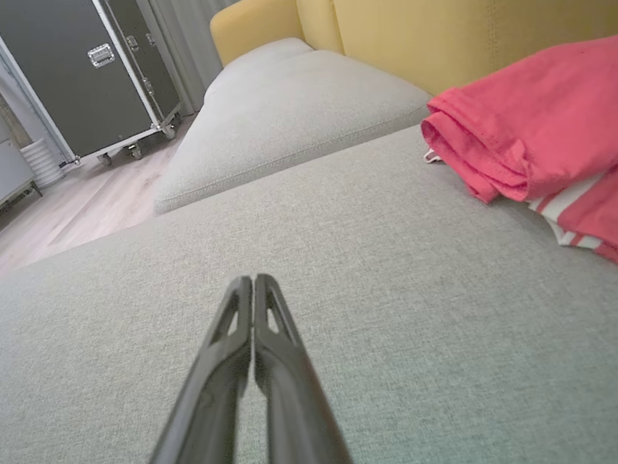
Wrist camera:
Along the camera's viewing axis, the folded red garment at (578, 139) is 24cm out.
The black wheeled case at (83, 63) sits 223cm from the camera.
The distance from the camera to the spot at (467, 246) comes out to 24cm.
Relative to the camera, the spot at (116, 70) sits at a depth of 228cm.
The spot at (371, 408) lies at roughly 17cm from the camera.
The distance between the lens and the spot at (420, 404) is 17cm.
